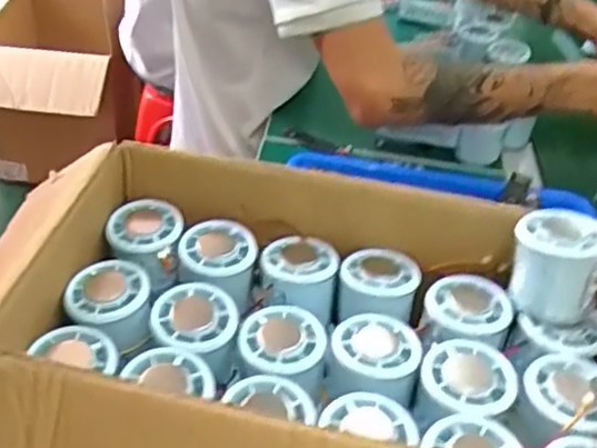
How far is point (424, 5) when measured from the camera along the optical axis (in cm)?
123.6

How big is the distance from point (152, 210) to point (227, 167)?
2.90 inches

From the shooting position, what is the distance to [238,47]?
3.147 feet

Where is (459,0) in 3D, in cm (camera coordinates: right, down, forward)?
(27.6, -38.4, 121.6)

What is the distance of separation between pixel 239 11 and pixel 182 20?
102 millimetres

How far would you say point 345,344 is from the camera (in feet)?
1.531

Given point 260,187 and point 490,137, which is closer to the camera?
point 260,187

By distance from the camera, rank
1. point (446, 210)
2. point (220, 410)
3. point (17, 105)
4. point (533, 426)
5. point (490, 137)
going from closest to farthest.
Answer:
point (220, 410) → point (533, 426) → point (446, 210) → point (490, 137) → point (17, 105)

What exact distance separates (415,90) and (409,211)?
0.955 ft

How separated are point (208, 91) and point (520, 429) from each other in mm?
776

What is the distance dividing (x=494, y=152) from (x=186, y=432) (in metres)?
0.651

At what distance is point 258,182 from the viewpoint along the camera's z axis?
52.8cm

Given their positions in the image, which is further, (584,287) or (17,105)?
(17,105)

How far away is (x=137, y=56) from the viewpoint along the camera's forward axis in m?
1.463

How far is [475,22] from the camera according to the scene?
1123mm

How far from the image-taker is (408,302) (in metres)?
0.511

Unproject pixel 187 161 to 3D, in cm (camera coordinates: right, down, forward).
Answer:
(-8.4, -4.7, 52.2)

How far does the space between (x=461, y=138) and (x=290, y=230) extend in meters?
0.404

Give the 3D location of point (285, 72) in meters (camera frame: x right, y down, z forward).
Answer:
(-0.018, -0.205, 0.945)

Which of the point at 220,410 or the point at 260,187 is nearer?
the point at 220,410

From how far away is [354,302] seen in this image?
0.514 meters

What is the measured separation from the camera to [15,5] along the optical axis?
2.058 metres

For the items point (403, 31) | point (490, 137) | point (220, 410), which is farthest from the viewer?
point (403, 31)
